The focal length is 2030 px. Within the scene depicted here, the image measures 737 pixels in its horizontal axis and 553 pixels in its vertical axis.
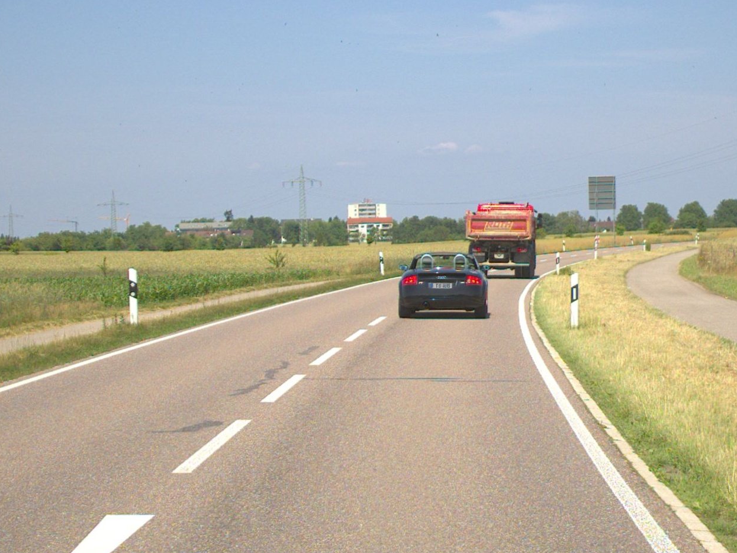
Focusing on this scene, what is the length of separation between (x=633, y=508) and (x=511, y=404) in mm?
7121

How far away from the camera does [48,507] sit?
38.0 feet

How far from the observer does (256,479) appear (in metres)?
12.9

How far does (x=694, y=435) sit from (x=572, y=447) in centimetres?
95

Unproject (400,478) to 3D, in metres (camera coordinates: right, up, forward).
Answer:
(0.21, -1.28, 12.98)

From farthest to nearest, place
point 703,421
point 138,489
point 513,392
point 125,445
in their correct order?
1. point 513,392
2. point 703,421
3. point 125,445
4. point 138,489

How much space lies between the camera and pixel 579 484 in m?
12.8

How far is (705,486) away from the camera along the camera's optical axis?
41.1ft

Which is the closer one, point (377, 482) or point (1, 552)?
point (1, 552)

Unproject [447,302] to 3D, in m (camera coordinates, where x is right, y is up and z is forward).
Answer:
(1.51, -0.51, 39.10)

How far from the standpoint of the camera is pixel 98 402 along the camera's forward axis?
18796 millimetres

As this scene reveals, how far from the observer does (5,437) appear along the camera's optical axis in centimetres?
1550

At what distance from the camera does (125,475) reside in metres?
13.2

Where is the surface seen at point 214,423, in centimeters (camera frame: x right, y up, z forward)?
(-127, -120, 1672)

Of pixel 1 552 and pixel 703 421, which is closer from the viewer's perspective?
pixel 1 552

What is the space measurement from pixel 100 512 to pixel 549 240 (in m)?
66.9

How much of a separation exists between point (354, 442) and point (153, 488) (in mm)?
3068

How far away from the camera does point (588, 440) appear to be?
1559 centimetres

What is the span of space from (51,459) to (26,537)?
369 cm

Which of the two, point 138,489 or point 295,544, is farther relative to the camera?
point 138,489

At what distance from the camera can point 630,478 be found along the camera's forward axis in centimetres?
1310

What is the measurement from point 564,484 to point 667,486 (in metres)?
0.77

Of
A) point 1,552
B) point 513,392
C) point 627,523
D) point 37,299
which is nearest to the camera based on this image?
point 1,552
